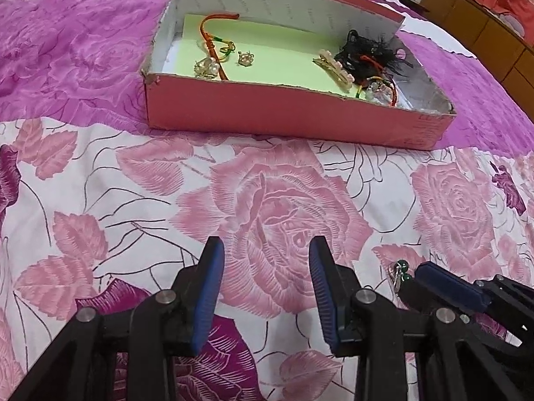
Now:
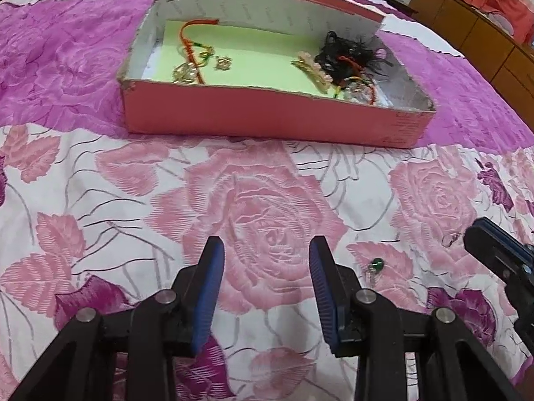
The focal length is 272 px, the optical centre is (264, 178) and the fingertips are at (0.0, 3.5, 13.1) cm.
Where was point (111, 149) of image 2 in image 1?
[132, 146]
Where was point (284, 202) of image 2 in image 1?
[311, 203]
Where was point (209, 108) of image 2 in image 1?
[234, 105]
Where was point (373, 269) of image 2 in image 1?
[401, 272]
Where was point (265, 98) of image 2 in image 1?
[289, 96]
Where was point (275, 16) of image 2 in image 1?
[295, 12]
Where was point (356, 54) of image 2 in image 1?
[377, 54]
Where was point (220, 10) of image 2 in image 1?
[241, 5]
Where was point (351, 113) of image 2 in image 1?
[373, 114]
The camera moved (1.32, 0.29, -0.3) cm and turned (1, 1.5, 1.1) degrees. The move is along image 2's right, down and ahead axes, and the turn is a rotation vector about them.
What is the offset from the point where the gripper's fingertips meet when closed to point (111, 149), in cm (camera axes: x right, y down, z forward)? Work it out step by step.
Match in image 1: (132, 146)
Lens distortion: too large to triangulate
Estimated depth ≈ 15.9 cm
Right of the camera ≈ -10.1 cm
Down from the camera ≈ -1.9 cm
Offset = (right, down, depth) - fingertips = (-10.1, -1.9, 15.9) - (0.0, 3.5, 13.1) = (-10.1, -5.4, 2.8) cm
Would closing now pinch that exact spot? no
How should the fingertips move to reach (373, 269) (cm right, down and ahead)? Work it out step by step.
Match in image 1: (401, 272)
Lens distortion: too large to triangulate
Estimated depth ≈ 15.7 cm
Right of the camera ≈ 7.0 cm
Down from the camera ≈ 5.8 cm
Offset = (right, down, depth) - fingertips = (7.0, 5.8, 15.7) - (0.0, 3.5, 13.1) = (7.0, 2.3, 2.6) cm
Would closing now pinch that exact spot? no
